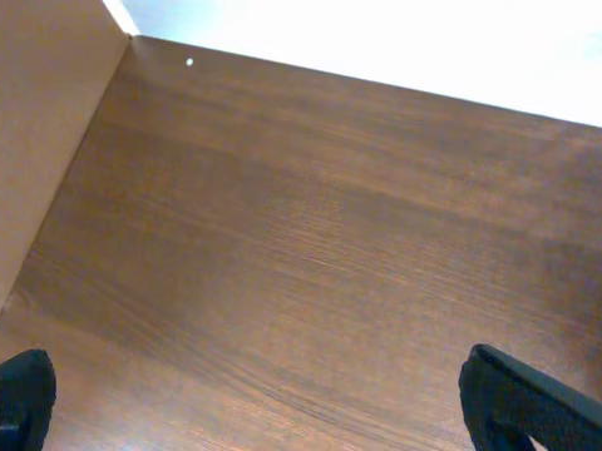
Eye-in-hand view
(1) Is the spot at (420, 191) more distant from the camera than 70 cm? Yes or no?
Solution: no
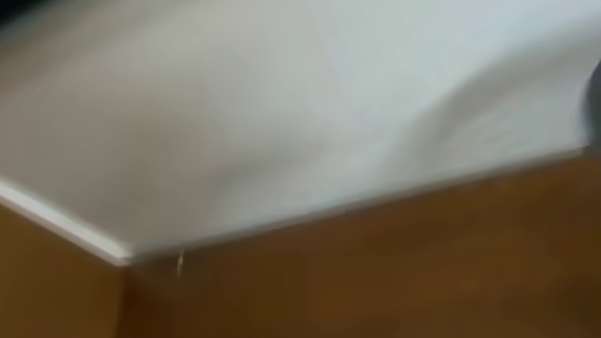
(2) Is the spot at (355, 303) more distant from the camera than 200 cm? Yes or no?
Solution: no
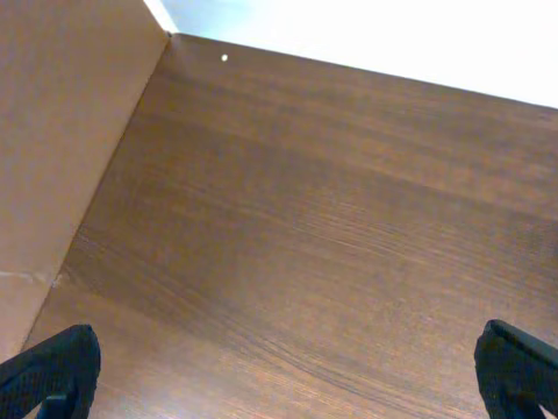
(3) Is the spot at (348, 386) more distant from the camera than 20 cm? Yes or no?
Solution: yes
